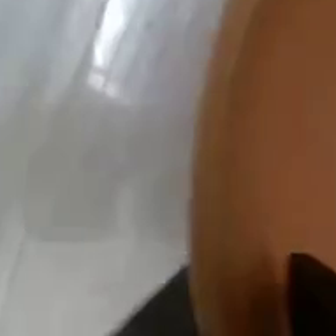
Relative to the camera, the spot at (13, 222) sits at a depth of 16 centimetres.
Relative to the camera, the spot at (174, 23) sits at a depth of 14 centimetres.
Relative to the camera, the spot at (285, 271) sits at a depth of 10 centimetres.
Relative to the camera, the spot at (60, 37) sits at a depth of 15 centimetres.
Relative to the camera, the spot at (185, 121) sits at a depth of 15 centimetres.
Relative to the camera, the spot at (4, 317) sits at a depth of 16 centimetres.
